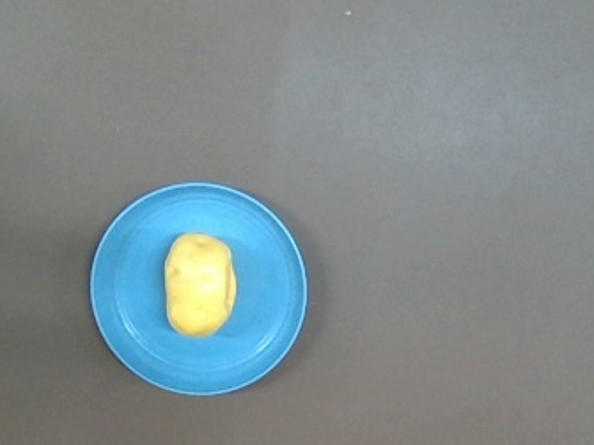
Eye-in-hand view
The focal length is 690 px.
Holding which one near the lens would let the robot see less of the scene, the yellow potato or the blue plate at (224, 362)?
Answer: the blue plate
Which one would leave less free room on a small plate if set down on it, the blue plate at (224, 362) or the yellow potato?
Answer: the blue plate
